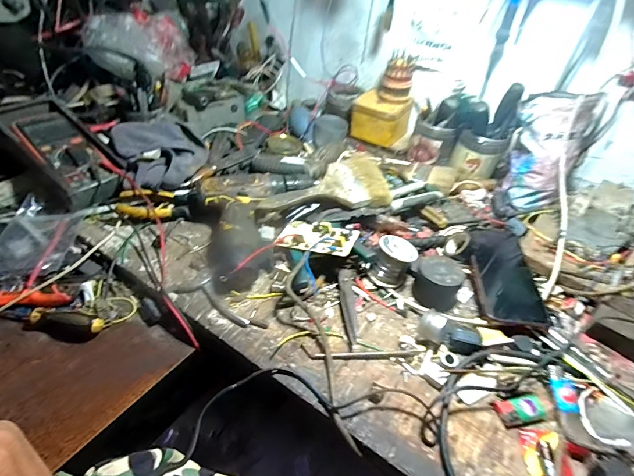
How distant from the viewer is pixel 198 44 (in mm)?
827

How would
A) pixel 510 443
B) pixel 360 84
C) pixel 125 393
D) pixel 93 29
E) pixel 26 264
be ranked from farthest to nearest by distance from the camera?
pixel 360 84 → pixel 93 29 → pixel 26 264 → pixel 125 393 → pixel 510 443

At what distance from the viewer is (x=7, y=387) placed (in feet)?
1.347

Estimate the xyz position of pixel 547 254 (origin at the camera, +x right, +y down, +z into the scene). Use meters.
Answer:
(0.334, 0.024, 0.527)

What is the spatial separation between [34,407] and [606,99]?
33.79 inches

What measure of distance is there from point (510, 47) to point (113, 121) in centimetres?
71.1

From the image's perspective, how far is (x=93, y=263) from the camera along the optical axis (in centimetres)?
52.6

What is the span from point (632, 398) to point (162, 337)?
1.770 ft

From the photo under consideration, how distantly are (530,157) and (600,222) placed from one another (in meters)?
0.139

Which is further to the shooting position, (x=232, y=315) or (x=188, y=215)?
(x=188, y=215)

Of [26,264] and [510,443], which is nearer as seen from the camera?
[510,443]

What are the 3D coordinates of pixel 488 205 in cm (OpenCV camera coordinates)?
(30.1, -5.6, 63.6)

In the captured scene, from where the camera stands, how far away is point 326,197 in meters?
0.558

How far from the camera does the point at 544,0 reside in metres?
0.537

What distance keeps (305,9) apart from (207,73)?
246 millimetres

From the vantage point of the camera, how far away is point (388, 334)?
0.454 metres

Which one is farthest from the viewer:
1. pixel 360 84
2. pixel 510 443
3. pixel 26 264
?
pixel 360 84

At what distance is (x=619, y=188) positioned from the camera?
0.547 m

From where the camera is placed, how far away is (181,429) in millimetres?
1101

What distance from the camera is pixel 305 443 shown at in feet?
3.723

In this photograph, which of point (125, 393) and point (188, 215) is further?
point (188, 215)

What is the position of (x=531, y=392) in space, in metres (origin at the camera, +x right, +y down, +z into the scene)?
(0.236, 0.170, 0.401)

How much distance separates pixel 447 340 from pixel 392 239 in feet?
0.482
